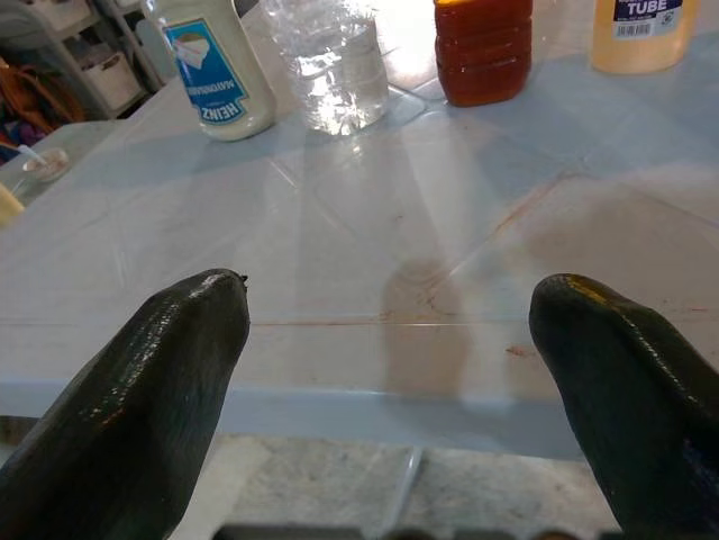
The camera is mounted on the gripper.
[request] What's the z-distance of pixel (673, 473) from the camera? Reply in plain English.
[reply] Depth: 6 cm.
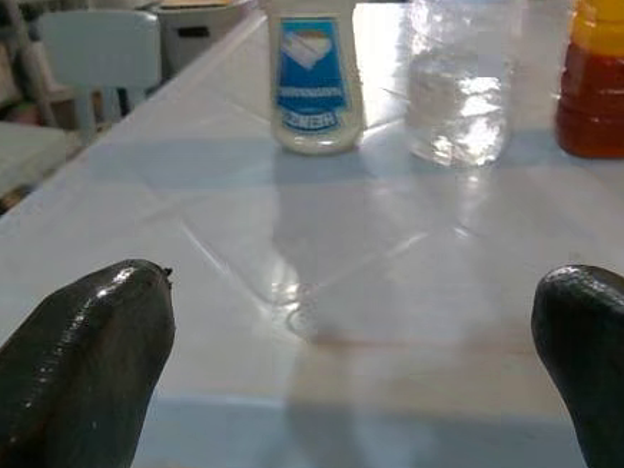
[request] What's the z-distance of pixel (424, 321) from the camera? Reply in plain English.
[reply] Depth: 22 cm.
